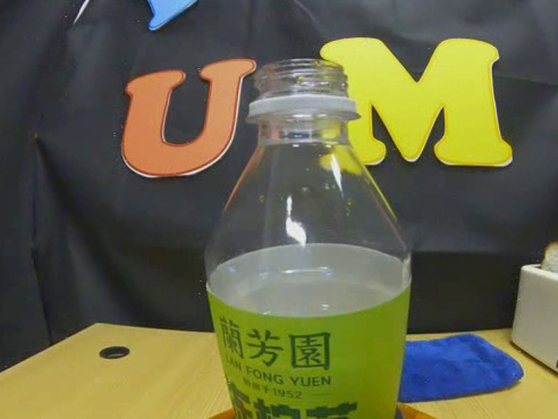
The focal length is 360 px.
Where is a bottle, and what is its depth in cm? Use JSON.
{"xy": [309, 265], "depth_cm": 8.7}
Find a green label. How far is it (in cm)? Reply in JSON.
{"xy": [314, 367], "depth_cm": 8.9}
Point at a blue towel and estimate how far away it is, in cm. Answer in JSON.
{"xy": [455, 365], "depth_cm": 44.0}
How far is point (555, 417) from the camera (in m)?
0.30
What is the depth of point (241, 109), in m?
0.61
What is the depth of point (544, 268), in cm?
49.9
